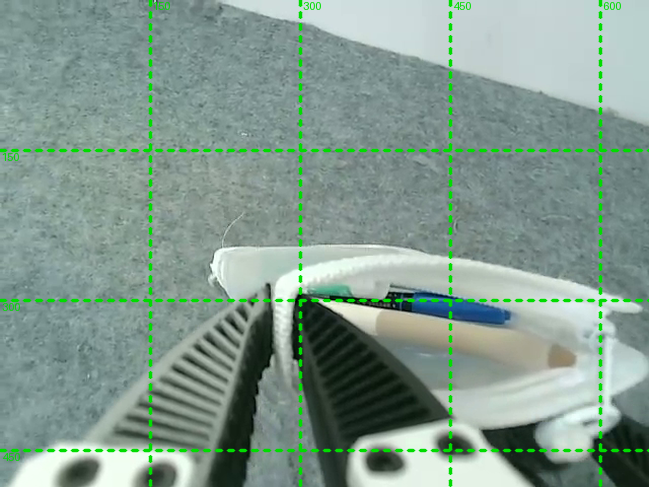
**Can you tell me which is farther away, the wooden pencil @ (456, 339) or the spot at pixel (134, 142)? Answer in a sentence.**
I'd go with the spot at pixel (134, 142).

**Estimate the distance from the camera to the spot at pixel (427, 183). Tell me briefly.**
Depth: 34.7 centimeters.

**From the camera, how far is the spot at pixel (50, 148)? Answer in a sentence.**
The camera is 33.0 centimeters from the spot at pixel (50, 148).

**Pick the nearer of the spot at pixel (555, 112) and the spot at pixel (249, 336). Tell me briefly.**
The spot at pixel (249, 336).

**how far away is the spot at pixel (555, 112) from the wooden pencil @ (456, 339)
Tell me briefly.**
Roughly 32.6 centimeters in a straight line.

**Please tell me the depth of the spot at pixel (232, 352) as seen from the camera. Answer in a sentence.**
That's 10.4 centimeters.

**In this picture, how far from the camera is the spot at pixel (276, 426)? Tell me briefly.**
26.1 centimeters from the camera.

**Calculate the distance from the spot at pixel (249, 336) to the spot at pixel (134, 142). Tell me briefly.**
Around 27.7 centimeters.

